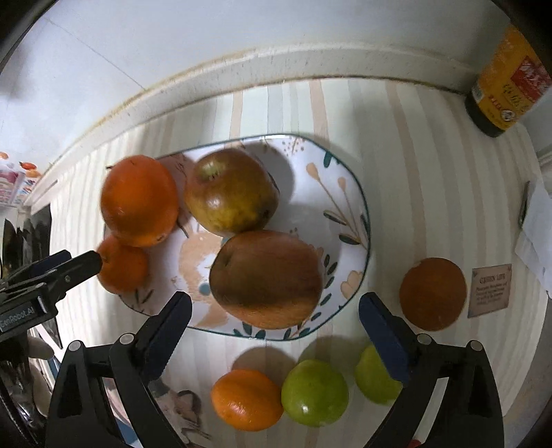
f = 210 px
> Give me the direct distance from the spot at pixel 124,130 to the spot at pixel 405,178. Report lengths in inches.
14.3 inches.
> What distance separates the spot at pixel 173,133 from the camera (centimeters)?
21.4 centimeters.
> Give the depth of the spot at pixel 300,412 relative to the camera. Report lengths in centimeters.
11.3 centimeters.
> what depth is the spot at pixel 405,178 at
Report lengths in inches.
6.0 inches.
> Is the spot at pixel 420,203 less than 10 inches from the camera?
Yep.
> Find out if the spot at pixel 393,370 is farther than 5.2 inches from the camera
Nope.
